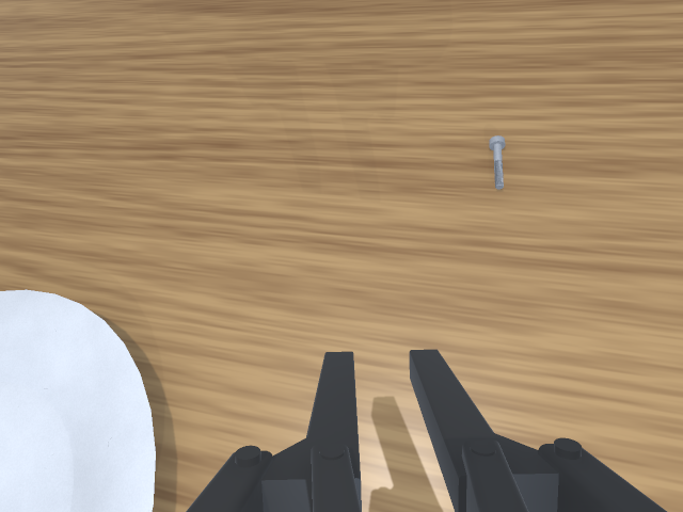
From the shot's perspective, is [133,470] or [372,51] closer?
[133,470]

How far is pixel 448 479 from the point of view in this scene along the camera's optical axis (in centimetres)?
9.1

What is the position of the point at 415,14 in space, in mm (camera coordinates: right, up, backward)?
(47, 153, -302)

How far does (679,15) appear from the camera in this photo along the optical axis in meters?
0.259

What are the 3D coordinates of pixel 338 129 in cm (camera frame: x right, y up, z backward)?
(-0.2, 7.2, -27.1)

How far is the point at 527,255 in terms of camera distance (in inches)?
8.44

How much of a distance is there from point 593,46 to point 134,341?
0.944 ft

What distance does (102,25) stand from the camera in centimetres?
36.8

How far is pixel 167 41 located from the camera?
1.122ft

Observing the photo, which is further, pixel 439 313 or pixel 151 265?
pixel 151 265

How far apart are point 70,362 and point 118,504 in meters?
0.071

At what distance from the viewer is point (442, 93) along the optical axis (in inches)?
10.54

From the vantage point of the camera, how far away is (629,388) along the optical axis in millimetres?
182

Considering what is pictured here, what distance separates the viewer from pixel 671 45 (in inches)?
9.87

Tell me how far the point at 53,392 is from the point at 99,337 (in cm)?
3.4

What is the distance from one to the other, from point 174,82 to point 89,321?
17.4 cm

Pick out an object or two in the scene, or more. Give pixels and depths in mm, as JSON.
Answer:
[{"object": "bolt", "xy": [496, 148], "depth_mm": 237}]

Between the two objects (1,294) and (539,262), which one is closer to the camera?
(539,262)
